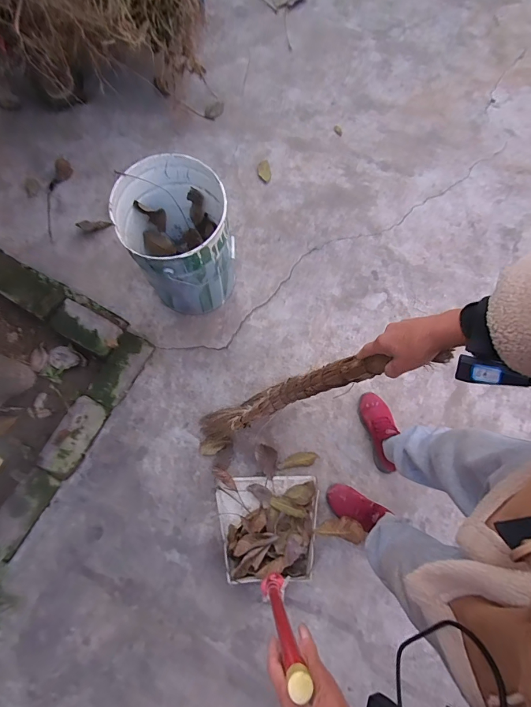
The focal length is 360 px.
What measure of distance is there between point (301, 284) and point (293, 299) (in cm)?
6.2

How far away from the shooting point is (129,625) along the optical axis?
927 mm

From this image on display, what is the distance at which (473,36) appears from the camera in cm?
146.5

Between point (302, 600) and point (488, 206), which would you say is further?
point (488, 206)

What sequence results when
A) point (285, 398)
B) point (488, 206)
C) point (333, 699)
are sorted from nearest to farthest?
point (333, 699) → point (285, 398) → point (488, 206)

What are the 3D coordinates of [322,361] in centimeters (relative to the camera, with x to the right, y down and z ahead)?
(17.7, 2.4, 111.1)

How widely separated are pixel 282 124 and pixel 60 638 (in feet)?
5.709

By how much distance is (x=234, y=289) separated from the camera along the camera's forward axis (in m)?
1.164

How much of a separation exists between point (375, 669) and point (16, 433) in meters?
1.193

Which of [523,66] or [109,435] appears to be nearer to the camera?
[109,435]

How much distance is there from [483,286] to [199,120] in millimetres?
1177

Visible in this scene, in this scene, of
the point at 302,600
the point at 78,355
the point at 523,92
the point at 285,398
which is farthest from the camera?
the point at 523,92

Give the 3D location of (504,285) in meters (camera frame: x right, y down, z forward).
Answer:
(0.222, -0.063, 0.331)

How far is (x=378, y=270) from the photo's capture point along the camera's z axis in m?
1.197

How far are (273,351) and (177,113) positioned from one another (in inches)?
37.54

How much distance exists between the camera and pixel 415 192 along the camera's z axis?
128.9 cm

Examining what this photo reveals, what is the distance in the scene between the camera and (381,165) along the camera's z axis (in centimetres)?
131.4

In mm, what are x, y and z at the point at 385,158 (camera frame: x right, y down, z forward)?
(448, -725, 1327)

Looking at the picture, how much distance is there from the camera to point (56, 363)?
111.7 centimetres

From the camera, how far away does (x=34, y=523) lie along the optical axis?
3.168 ft

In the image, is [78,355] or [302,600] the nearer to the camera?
[302,600]

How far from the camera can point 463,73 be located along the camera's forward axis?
143.5cm

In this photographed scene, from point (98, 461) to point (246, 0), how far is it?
1.811 meters
